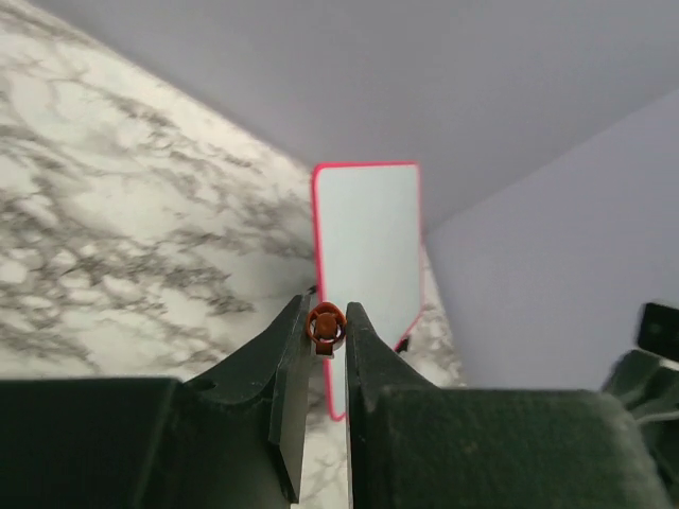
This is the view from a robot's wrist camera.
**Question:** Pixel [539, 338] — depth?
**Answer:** Around 84.6 cm.

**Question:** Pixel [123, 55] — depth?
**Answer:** Around 56.2 cm.

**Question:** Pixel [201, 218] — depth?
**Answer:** Around 53.2 cm.

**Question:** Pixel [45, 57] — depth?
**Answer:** Around 46.6 cm.

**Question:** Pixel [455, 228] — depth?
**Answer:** Around 104.6 cm.

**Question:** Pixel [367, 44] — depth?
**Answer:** Around 60.9 cm.

